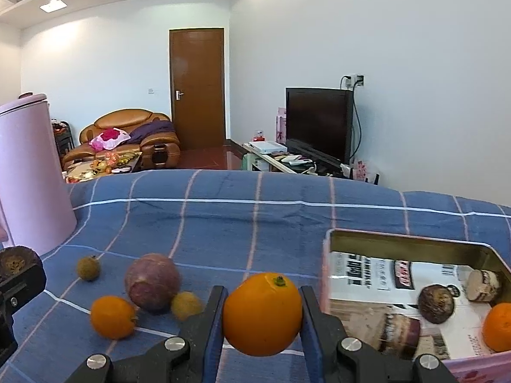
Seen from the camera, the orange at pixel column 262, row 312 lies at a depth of 0.093 m.
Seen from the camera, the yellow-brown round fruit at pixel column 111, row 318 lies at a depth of 0.172 m.
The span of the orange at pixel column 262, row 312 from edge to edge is 0.031 m.
